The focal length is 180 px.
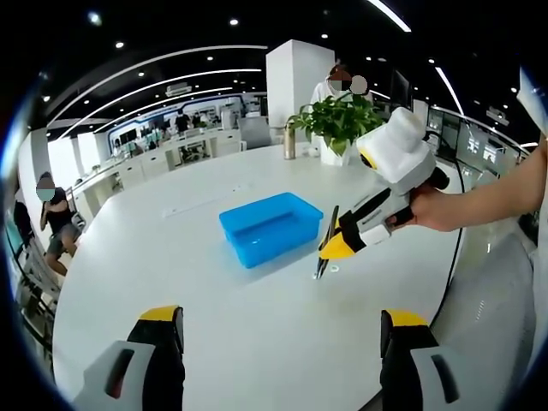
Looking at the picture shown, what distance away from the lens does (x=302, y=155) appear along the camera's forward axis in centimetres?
89.2

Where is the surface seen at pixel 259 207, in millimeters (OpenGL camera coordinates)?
(-50, 30, -386)

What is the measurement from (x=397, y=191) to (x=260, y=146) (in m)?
2.43

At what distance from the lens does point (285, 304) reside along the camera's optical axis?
9.40 inches

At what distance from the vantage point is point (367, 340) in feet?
0.59

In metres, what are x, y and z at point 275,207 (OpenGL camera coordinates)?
(-0.018, 0.032, -0.407)

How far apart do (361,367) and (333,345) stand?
50 millimetres

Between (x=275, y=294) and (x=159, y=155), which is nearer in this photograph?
(x=275, y=294)

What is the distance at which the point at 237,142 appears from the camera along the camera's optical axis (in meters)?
2.35

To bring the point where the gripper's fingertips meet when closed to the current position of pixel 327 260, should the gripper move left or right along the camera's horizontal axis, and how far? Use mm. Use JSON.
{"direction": "right", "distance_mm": 59}

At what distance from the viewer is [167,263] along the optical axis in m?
0.30

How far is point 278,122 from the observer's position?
292.3 centimetres

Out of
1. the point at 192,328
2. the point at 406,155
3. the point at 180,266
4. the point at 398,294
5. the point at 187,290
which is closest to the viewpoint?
the point at 406,155

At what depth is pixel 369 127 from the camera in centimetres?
56.7

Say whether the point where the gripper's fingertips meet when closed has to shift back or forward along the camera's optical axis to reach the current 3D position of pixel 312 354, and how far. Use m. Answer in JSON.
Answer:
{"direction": "forward", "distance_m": 0.060}

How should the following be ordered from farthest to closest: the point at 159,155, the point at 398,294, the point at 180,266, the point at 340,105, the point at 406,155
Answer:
the point at 159,155 → the point at 340,105 → the point at 180,266 → the point at 398,294 → the point at 406,155

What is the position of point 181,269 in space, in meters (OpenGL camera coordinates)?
(-0.190, -0.089, -0.294)

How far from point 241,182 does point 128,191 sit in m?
0.69

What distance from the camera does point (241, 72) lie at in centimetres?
371.1

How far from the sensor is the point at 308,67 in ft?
7.12

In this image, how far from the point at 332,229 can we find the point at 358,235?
1.71 inches

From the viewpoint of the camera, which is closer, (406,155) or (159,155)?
(406,155)

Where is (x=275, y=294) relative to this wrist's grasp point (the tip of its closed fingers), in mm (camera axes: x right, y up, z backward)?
(-16, -50, -138)

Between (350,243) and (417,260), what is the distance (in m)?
0.20

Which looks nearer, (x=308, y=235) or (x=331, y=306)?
(x=331, y=306)

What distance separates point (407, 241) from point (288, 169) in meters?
0.53

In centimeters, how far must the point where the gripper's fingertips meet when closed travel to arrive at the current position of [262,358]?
12.4
